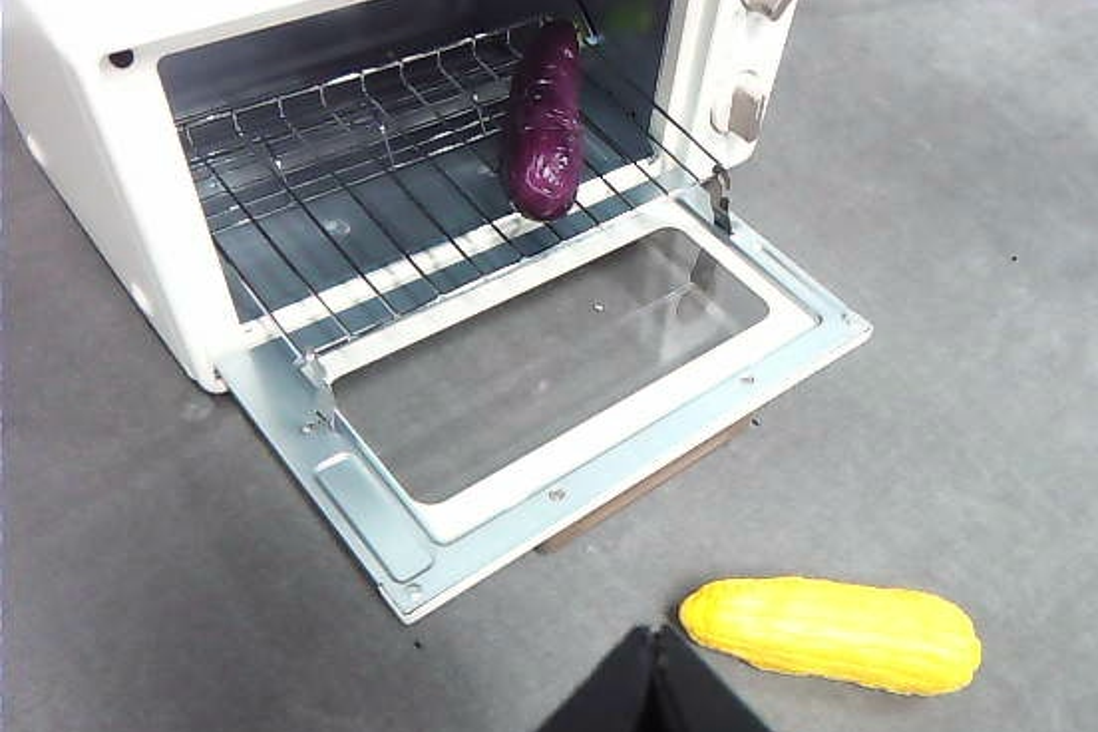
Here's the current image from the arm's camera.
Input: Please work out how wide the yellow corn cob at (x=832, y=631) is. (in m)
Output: It measures about 0.043 m.
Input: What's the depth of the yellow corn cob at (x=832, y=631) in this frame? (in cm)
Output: Approximately 39.2 cm.
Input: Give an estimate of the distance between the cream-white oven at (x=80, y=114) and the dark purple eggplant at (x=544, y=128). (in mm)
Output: Around 221 mm, point to point.
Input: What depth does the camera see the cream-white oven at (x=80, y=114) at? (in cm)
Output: 31.8 cm.
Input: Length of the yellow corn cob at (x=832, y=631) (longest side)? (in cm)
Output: Around 13.8 cm, longest side.
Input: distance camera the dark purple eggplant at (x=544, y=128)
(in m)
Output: It's about 0.476 m away.
